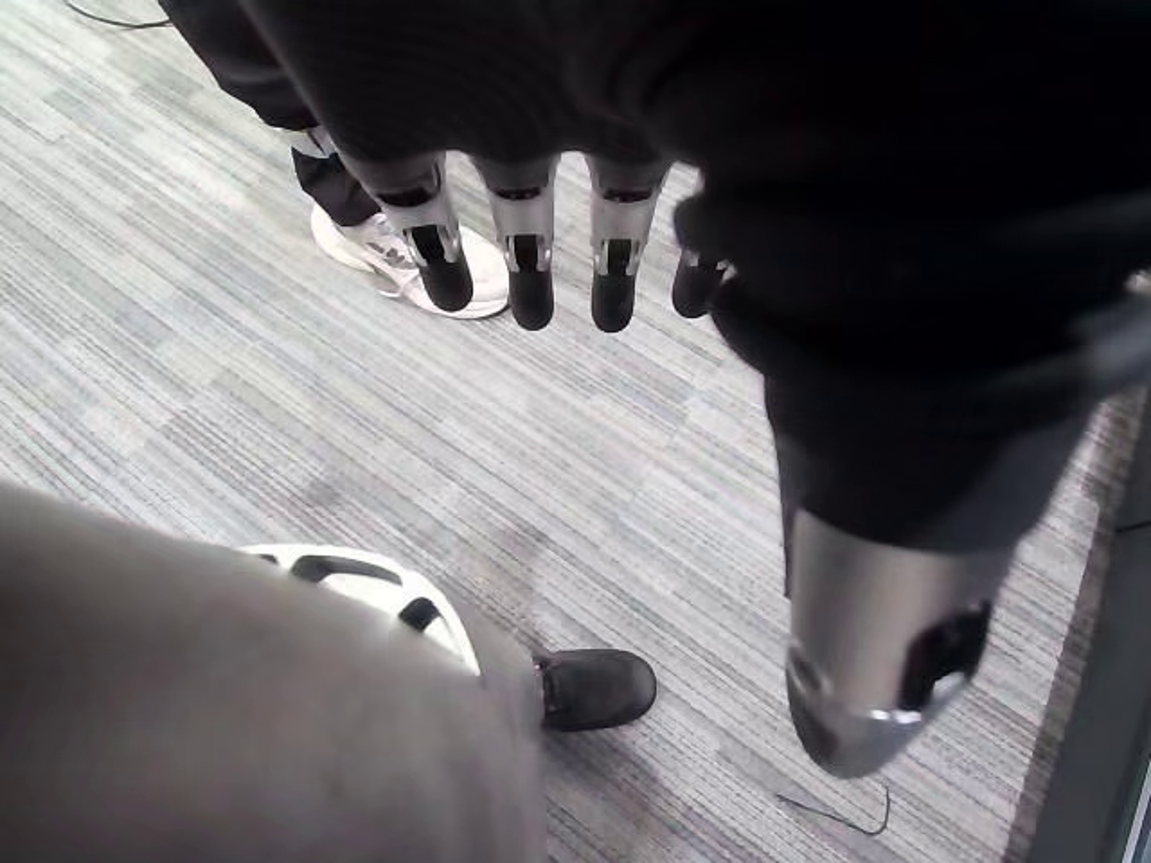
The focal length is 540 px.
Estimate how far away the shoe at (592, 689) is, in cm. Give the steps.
Physical size ≈ 10.8 cm
Opposite edges: (544, 693), (655, 684)
Size in pixels = √((655 − 544)² + (693 − 684)²) = 111 px
Depth = focal length × physical size / size in pixels = 540 × 10.8 / 111 = 52.5 cm
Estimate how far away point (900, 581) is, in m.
0.075
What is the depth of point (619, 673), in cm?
51.6
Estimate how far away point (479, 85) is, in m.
0.075
